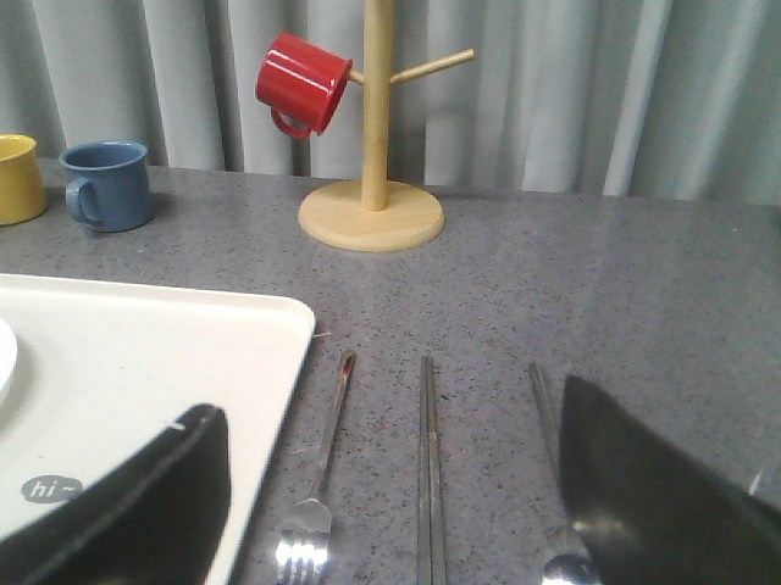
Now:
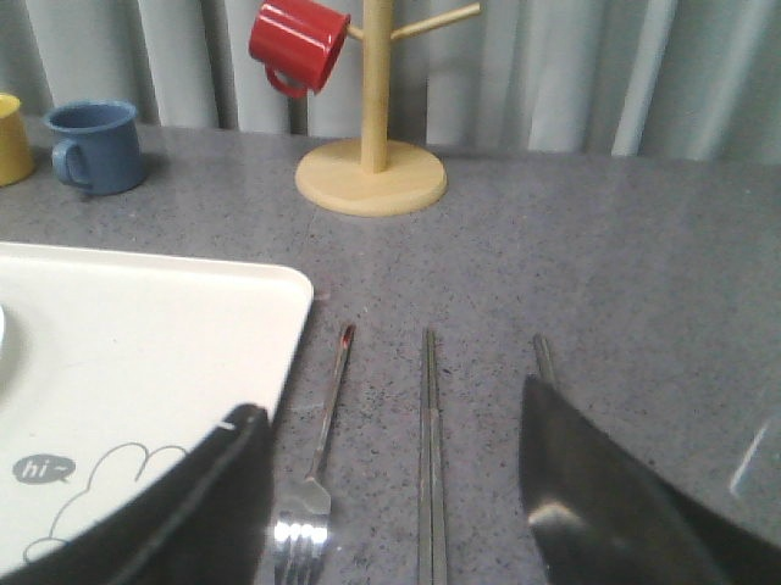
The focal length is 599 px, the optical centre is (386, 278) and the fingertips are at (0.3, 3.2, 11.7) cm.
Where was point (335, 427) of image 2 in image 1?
[336, 451]
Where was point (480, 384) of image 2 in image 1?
[477, 410]
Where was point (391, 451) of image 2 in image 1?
[390, 473]
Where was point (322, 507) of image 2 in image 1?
[323, 526]
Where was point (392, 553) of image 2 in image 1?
[392, 571]
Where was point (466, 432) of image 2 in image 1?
[464, 455]
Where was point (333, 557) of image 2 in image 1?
[334, 574]
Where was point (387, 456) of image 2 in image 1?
[387, 478]
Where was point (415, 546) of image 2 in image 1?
[414, 564]
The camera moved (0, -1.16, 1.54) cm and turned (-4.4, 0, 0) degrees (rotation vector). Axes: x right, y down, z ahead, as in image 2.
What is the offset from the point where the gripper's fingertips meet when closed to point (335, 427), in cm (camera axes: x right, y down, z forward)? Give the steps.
In image 1: (336, 451)
Lens distortion: small
With the camera's turn undone = (336, 451) rotated by (4.4, 0, 0) degrees = (337, 402)
Disparity in y = 402 - 427 = -25 px
Pixels from centre = 402 - 278 = 124 px
Depth = (focal length · move down - pixels from centre · move ahead) / disparity = (599 · (-1.16) - 124 · 1.54) / (-25) = (-694.84 - 190.96) / (-25) = -885.8 / (-25) = 35.4 cm
Right of the camera = (x - centre x) · depth / focal length = (335 - 386) · 35.4 / 599 = -3.0 cm
Down from the camera = (y - centre y) · depth / focal length = (427 - 278) · 35.4 / 599 = 8.8 cm
Offset = (right, down, depth) - fingertips = (-3.0, 8.8, 35.4) - (0.3, 3.2, 11.7) = (-3.3, 5.6, 23.7) cm
Is that point where the fingertips would close? no
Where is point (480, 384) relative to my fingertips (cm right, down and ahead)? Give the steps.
In image 1: (477, 410)
Lens distortion: small
With the camera's turn undone = (477, 410) rotated by (4.4, 0, 0) degrees = (476, 362)
Disparity in y = 362 - 384 = -22 px
Pixels from centre = 362 - 278 = 84 px
Depth = (focal length · move down - pixels from centre · move ahead) / disparity = (599 · (-1.16) - 84 · 1.54) / (-22) = (-694.84 - 129.36) / (-22) = -824.2 / (-22) = 37.5 cm
Right of the camera = (x - centre x) · depth / focal length = (480 - 386) · 37.5 / 599 = 5.9 cm
Down from the camera = (y - centre y) · depth / focal length = (384 - 278) · 37.5 / 599 = 6.6 cm
Offset = (right, down, depth) - fingertips = (5.9, 6.6, 37.5) - (0.3, 3.2, 11.7) = (5.6, 3.4, 25.8) cm
Is that point where the fingertips would close? no
